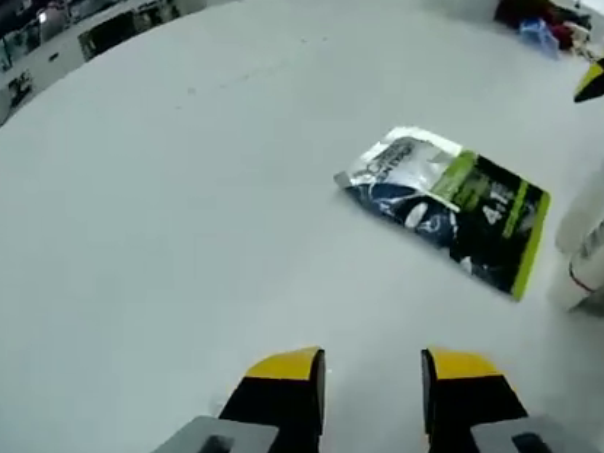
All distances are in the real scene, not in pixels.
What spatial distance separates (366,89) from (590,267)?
292 millimetres

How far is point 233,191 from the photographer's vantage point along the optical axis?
0.786 ft

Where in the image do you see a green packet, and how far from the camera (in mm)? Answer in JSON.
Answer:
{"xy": [448, 206], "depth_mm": 209}

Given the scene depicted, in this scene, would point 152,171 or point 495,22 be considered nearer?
point 152,171

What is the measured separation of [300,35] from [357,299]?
47.2cm

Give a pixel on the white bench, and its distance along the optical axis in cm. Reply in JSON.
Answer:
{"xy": [159, 195], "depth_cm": 24.5}

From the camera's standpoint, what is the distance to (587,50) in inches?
20.55

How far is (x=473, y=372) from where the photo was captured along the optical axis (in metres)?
0.077

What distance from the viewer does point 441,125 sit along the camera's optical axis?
0.906ft

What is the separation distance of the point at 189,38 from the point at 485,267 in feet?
2.132

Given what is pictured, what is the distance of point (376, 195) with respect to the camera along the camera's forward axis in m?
0.221

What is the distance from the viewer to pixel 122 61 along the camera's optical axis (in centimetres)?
50.7

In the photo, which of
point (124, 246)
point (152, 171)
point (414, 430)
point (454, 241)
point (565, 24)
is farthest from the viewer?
point (565, 24)

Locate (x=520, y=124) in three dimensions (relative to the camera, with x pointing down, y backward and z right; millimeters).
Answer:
(-120, -277, 248)

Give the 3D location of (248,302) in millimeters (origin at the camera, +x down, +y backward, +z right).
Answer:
(45, -182, -34)

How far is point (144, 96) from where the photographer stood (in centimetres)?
37.1

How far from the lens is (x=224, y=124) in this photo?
30.0 centimetres

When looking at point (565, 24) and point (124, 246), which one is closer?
point (124, 246)

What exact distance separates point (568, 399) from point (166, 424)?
0.240m
